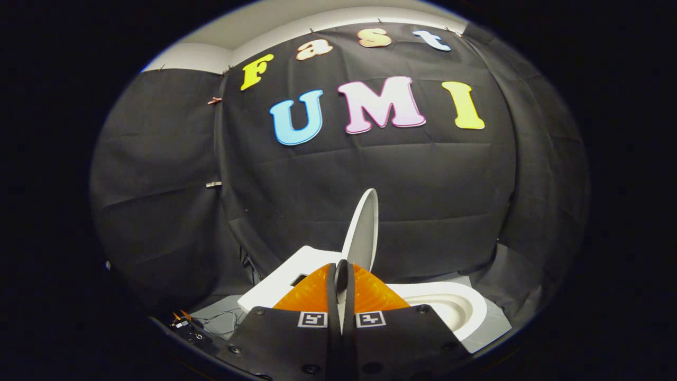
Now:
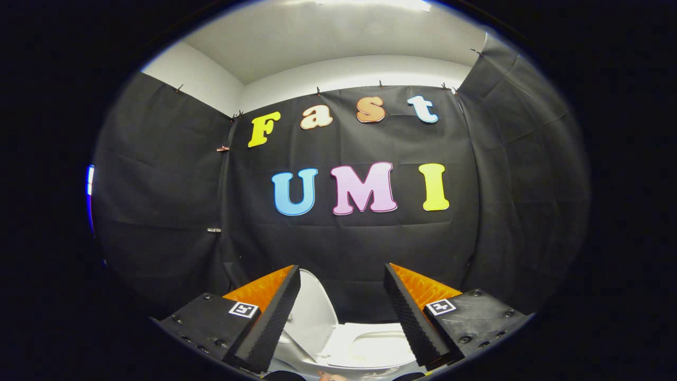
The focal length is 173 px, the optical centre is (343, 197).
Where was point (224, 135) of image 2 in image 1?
[215, 90]
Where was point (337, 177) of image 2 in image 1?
[347, 93]
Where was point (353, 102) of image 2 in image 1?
[353, 33]
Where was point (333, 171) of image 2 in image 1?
[341, 88]
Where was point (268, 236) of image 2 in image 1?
[272, 176]
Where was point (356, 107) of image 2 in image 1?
[357, 36]
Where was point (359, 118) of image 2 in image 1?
[363, 44]
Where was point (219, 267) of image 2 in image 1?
[225, 229]
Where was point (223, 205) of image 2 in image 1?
[221, 154]
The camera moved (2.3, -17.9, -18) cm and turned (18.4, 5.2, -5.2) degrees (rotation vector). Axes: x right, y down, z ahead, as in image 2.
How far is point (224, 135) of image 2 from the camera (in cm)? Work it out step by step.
Match in image 1: (215, 90)
Lens distortion: too large to triangulate
Depth by eye ≈ 125.8 cm
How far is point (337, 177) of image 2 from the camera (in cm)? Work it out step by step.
Match in image 1: (347, 93)
Lens distortion: too large to triangulate
Depth by eye ≈ 103.5 cm
